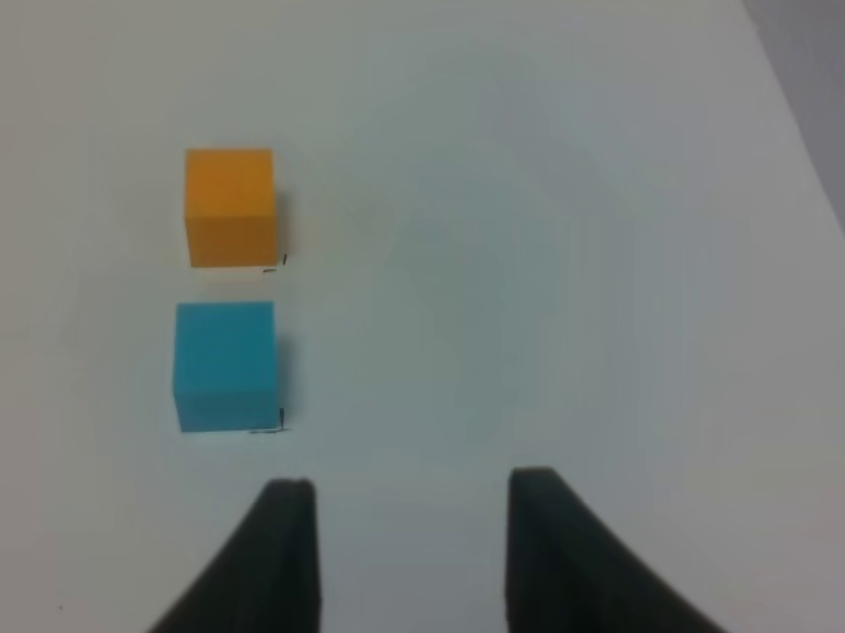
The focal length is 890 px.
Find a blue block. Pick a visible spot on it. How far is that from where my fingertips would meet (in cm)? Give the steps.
Where the fingertips would meet: at (402, 524), depth ~ 12.0 cm
Blue block: at (227, 366), depth ~ 35.5 cm
Forward = object depth - fingertip depth = 35.5 - 12.0 = 23.5 cm
Right of the fingertips ~ -6.1 cm
Down from the fingertips ~ -0.3 cm
Total distance = sqrt(forward**2 + right**2 + down**2) = sqrt(23.5**2 + (-6.1)**2 + (-0.3)**2) = 24.3 cm
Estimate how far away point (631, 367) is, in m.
0.410
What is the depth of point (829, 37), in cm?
54.8
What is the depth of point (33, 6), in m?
0.531
